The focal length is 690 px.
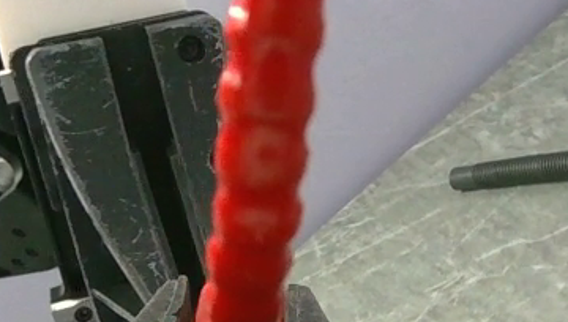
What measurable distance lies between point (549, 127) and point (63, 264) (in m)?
0.572

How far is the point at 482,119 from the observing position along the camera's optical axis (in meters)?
0.770

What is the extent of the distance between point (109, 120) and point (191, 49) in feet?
0.102

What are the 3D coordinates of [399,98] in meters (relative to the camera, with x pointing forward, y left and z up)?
(0.833, -0.138, 0.074)

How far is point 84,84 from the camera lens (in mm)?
189

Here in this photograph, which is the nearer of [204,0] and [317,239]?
[204,0]

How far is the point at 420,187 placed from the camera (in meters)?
0.762

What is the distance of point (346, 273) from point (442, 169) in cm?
15.5

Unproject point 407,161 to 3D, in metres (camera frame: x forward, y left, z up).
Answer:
(0.810, -0.145, -0.002)

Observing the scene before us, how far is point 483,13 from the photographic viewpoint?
819 millimetres

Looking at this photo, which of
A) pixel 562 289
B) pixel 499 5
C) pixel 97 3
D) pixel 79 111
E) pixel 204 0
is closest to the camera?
pixel 79 111

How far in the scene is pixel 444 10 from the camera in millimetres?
807

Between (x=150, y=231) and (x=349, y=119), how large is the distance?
658 mm

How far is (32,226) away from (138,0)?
0.141 m

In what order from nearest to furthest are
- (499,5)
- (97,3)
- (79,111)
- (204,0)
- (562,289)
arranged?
(79,111), (97,3), (562,289), (204,0), (499,5)

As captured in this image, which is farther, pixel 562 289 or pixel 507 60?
pixel 507 60

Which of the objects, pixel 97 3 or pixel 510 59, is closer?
pixel 97 3

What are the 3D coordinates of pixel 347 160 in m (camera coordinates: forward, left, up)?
(0.847, -0.078, 0.000)

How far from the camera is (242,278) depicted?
7.8 cm

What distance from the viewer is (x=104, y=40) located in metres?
0.199

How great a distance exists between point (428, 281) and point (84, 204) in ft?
1.680

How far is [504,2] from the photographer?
32.32 inches

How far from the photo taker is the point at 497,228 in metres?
0.636
